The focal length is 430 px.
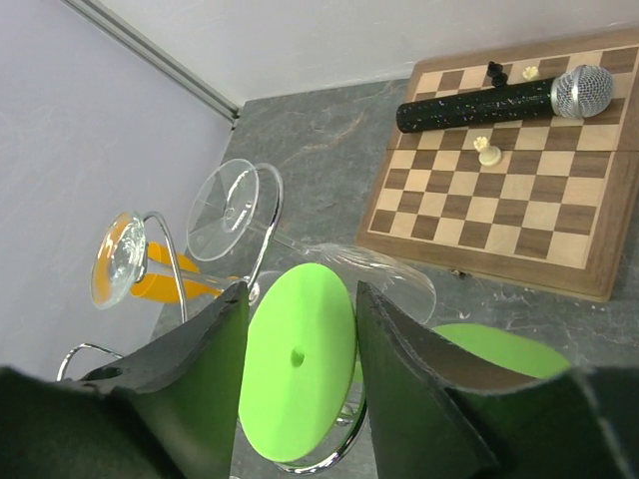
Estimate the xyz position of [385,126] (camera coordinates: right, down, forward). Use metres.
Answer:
(0.099, -0.171, 0.654)

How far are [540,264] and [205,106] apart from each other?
77.3 centimetres

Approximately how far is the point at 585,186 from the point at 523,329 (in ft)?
0.50

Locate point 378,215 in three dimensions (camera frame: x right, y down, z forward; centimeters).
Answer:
(7.7, -3.2, 57.1)

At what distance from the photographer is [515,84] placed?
0.47 meters

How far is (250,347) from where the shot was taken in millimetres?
184

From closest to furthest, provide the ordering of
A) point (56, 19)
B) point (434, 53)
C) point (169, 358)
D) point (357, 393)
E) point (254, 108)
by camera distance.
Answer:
point (169, 358)
point (357, 393)
point (434, 53)
point (56, 19)
point (254, 108)

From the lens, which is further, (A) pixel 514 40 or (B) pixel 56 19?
(B) pixel 56 19

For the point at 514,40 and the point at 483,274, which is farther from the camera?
the point at 514,40

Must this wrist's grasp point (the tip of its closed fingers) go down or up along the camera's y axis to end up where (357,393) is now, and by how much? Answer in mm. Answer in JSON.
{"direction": "down", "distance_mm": 35}

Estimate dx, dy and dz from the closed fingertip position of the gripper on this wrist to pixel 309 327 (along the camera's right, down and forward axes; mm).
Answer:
(2, 17, 19)

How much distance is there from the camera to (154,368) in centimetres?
7.5

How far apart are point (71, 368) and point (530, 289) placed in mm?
797

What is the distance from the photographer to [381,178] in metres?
0.59

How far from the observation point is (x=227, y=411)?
9.7cm

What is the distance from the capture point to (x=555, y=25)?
0.50m

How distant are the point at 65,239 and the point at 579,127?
0.81 metres

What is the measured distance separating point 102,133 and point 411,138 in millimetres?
577

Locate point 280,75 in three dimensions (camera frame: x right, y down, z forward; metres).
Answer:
(-0.074, -0.305, 0.799)

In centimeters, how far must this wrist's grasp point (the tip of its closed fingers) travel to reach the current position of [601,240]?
36.6

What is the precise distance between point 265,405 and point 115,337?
81.0 centimetres

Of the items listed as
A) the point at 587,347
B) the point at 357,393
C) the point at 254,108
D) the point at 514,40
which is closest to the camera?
the point at 357,393

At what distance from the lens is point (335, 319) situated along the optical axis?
0.16 meters

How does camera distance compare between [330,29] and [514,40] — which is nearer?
[514,40]

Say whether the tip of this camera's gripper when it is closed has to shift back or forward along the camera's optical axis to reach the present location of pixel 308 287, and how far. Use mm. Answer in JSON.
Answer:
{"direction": "forward", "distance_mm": 31}

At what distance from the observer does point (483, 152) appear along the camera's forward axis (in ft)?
1.63

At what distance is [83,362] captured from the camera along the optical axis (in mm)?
814
